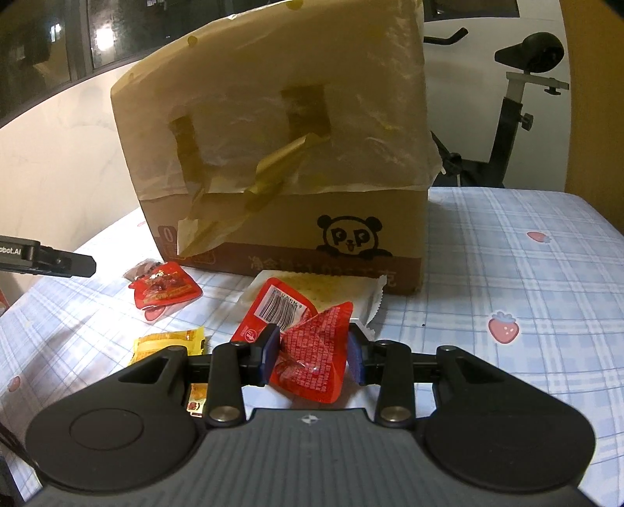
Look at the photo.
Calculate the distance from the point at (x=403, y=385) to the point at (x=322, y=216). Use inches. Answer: Roughly 6.0 inches.
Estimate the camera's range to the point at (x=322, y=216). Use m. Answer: Roughly 0.205 metres from the viewpoint.
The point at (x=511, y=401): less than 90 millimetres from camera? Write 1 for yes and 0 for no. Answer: 1
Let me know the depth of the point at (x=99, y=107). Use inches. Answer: Roughly 31.0 inches.
